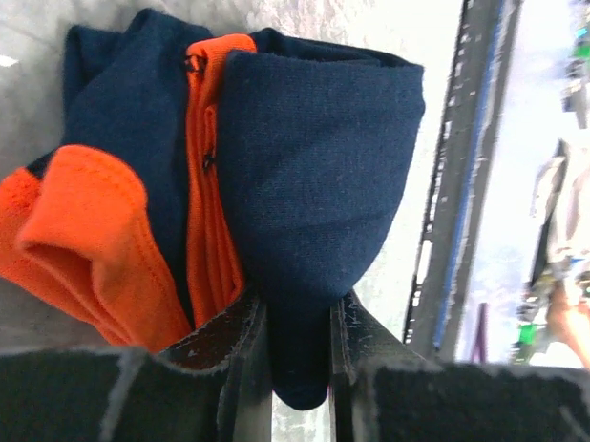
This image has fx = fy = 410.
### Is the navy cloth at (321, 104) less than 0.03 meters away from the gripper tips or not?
no

